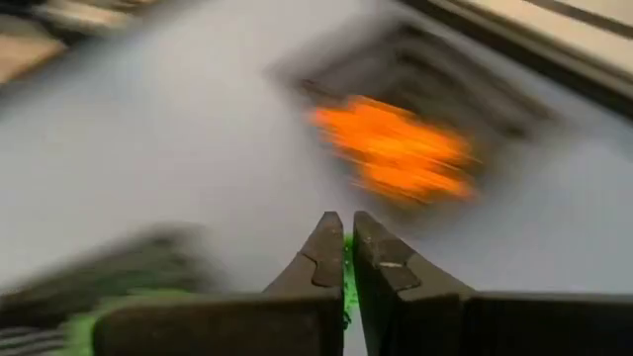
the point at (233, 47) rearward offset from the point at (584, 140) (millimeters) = 136
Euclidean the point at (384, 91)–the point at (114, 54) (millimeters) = 340
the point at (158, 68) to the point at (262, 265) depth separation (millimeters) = 140
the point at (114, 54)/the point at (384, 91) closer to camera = point at (384, 91)
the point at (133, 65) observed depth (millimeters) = 369
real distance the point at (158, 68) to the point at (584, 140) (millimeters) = 390
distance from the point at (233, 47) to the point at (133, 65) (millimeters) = 127
